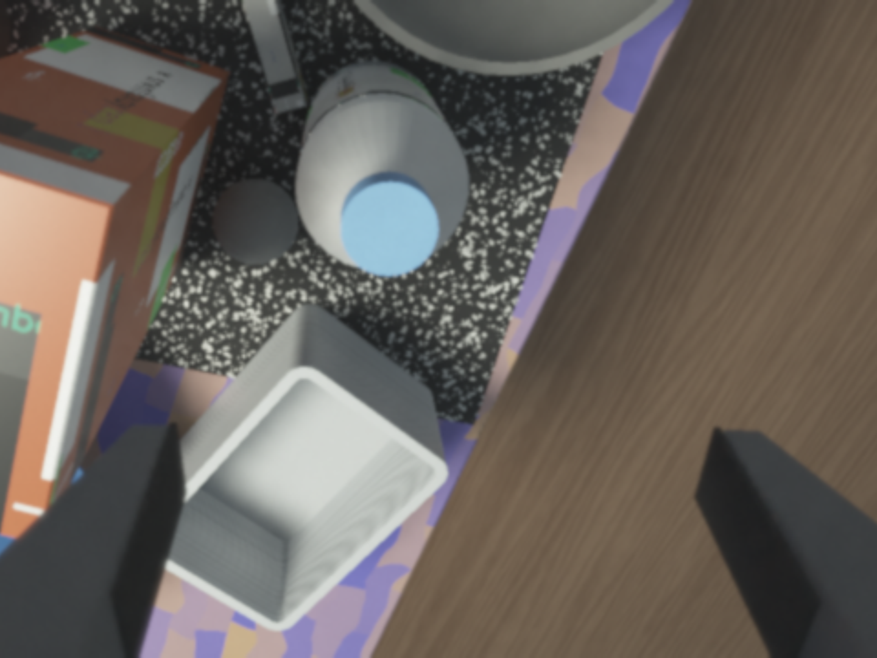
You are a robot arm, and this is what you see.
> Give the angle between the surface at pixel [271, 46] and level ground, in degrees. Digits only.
0
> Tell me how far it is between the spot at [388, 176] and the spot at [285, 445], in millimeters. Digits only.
238
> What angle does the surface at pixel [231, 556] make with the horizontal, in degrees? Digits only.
90
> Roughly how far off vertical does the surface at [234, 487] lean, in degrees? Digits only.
90
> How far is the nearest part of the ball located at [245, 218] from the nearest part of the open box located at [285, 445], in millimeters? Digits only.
36
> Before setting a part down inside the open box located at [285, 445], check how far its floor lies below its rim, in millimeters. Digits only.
65
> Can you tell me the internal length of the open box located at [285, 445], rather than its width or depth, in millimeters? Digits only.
125
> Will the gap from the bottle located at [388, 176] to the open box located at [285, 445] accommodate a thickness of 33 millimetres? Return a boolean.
True
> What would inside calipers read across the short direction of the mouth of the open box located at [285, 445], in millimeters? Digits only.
83
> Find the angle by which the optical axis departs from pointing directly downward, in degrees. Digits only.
26
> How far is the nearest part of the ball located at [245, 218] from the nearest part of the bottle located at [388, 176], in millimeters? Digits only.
17
